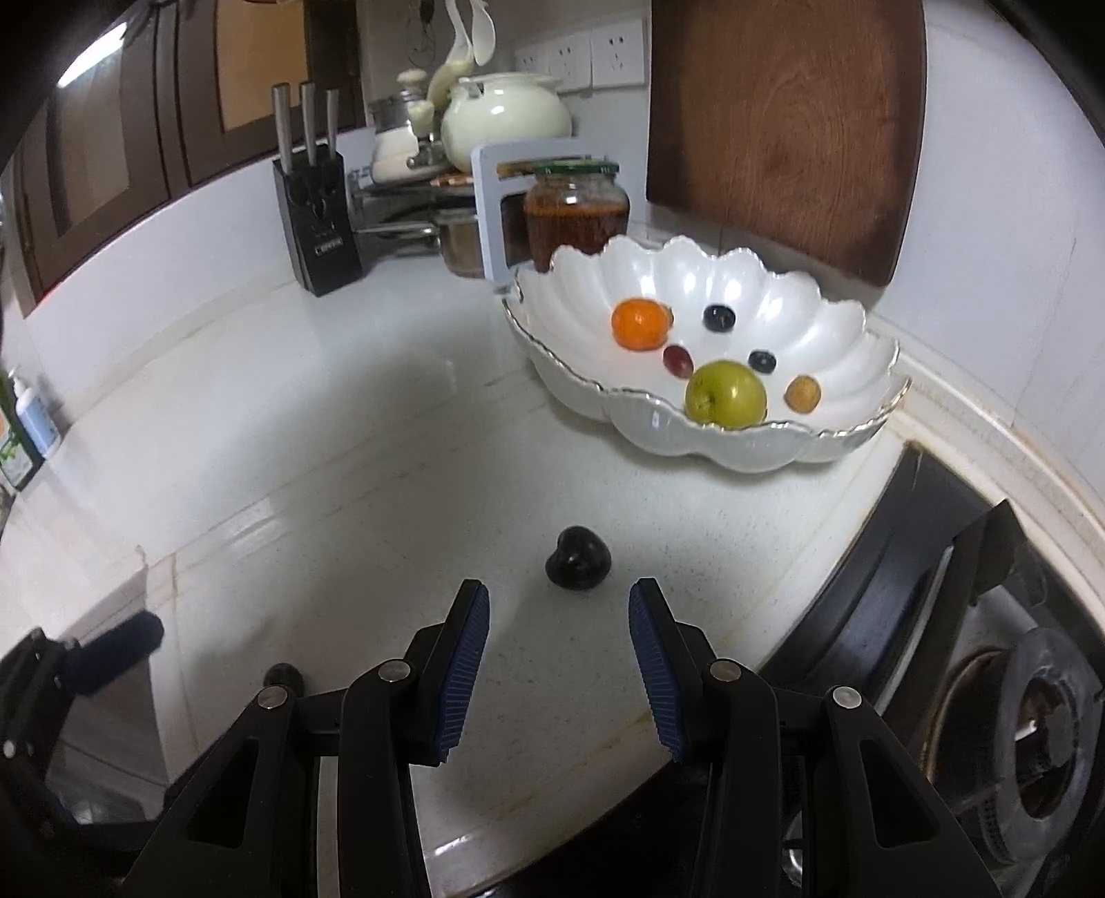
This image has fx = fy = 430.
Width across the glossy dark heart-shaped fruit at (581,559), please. 25 millimetres.
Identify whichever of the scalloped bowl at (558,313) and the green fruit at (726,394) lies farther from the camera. The scalloped bowl.
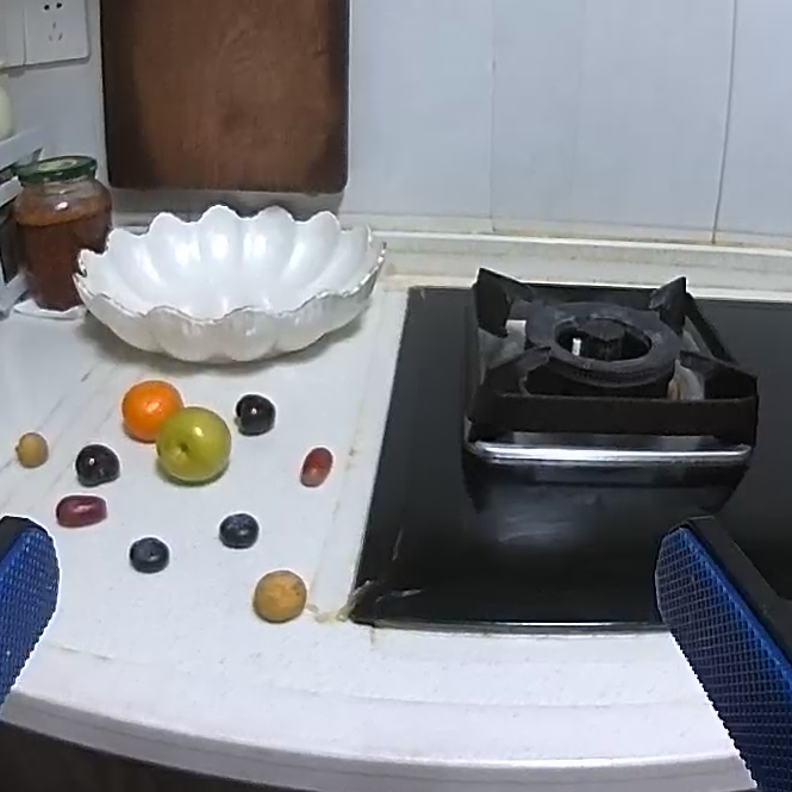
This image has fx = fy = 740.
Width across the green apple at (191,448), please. 48 millimetres.
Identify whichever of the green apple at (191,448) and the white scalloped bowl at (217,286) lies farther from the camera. The white scalloped bowl.
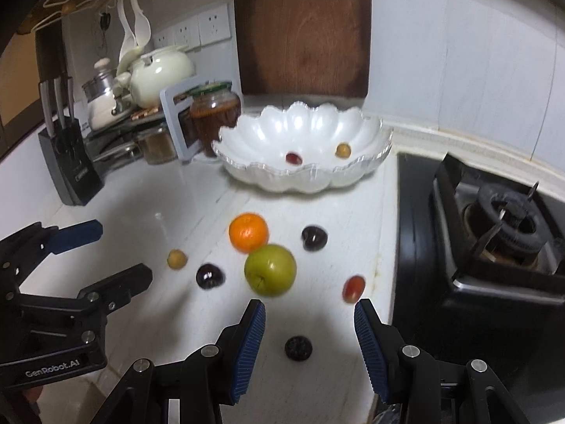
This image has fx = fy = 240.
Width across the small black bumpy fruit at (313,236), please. 27 millimetres.
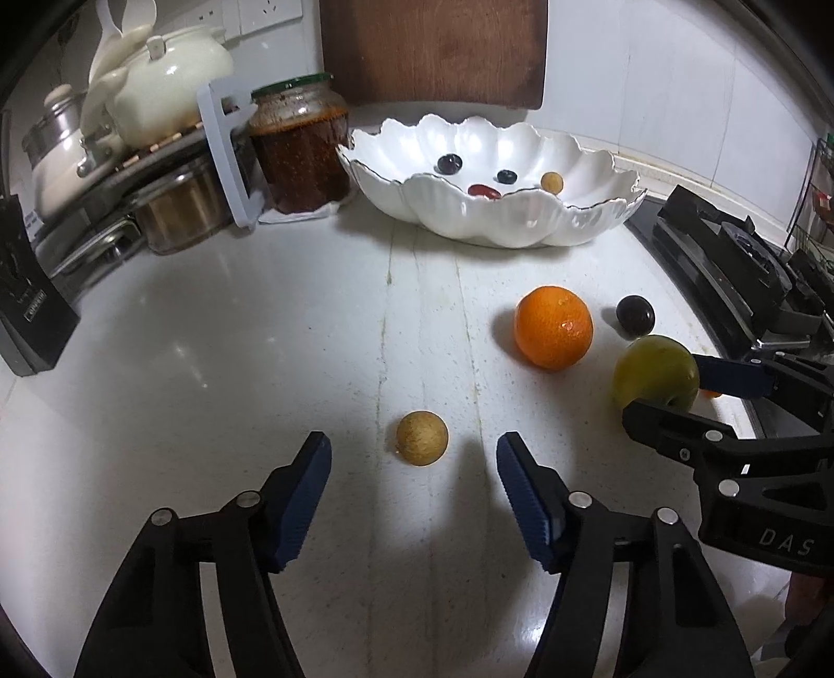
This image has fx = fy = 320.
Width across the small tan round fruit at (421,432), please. 22 millimetres.
